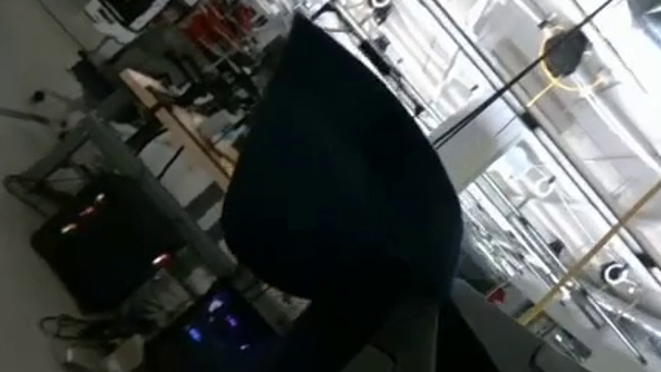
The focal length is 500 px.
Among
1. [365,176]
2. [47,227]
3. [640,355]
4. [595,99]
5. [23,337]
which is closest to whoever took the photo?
[365,176]

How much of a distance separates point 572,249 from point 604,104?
1540 mm

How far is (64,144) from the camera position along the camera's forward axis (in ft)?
9.257

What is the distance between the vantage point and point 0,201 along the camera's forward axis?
251.7 centimetres

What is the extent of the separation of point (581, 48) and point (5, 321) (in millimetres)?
3192

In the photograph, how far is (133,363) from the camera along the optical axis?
215.1cm

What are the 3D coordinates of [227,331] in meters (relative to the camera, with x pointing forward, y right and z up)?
(2.172, -0.432, -0.624)

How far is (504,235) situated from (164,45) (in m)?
3.075

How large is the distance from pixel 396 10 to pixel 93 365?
3.586m

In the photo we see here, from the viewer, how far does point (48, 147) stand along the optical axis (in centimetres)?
320.7

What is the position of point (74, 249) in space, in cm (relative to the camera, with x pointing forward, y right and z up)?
(248.5, -119.1, -30.3)

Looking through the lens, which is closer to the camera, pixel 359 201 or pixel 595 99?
pixel 359 201

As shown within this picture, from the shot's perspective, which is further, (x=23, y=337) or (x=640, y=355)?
(x=640, y=355)

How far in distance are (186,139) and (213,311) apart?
86.4cm

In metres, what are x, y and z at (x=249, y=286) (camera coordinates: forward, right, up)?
(2.248, -0.350, -0.447)

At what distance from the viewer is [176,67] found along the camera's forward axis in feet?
10.170

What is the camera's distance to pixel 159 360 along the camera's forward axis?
2.142 metres

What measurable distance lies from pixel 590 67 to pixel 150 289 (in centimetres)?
287.2

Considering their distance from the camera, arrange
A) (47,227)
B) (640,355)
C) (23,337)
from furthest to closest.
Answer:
1. (640,355)
2. (47,227)
3. (23,337)

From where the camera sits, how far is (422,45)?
4396 mm

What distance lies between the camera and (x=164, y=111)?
256.3cm

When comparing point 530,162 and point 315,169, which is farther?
point 530,162

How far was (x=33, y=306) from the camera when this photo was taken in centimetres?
217.4
